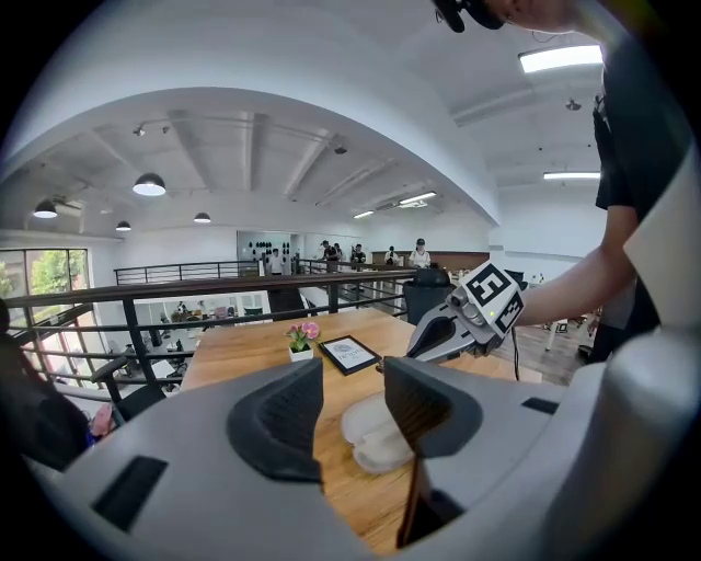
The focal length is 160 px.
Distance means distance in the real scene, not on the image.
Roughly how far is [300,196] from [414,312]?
5951mm

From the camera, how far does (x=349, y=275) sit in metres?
1.16

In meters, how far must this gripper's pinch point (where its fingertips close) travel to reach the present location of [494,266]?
0.23

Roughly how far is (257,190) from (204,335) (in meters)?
6.19

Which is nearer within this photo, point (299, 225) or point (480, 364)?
point (480, 364)

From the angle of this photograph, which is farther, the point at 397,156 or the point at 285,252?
the point at 285,252

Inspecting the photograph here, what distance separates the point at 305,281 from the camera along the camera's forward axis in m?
0.97

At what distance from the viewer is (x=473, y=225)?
396.0 centimetres

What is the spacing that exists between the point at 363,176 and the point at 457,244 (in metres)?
3.30

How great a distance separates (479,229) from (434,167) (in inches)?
141.78

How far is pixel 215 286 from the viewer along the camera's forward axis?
0.72 m

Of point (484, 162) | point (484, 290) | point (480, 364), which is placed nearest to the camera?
point (484, 290)

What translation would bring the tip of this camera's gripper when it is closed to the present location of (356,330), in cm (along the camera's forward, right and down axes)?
(67.4, 2.0, 19.6)

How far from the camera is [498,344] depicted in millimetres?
193

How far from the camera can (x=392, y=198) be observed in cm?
499.1

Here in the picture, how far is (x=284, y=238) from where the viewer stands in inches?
231.16

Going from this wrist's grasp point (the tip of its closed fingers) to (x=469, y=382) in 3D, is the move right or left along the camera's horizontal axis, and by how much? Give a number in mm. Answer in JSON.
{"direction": "right", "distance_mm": 33}

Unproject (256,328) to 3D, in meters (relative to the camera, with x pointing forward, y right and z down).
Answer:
(0.723, -0.455, 0.238)

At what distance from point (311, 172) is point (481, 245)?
5137 millimetres

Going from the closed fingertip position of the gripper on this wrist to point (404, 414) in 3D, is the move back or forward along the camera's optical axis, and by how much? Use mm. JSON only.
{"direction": "back", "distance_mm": 43}

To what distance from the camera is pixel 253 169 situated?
3.73 metres

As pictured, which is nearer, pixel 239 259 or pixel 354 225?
pixel 239 259

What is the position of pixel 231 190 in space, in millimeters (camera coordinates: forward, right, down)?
(4515, -4054, -3039)

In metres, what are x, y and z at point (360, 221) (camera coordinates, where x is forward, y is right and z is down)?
(6.576, 0.412, -2.361)

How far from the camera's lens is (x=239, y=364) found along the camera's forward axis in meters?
0.45

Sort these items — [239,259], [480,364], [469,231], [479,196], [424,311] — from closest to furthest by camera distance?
[480,364], [424,311], [479,196], [469,231], [239,259]

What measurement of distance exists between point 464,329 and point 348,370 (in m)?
0.37
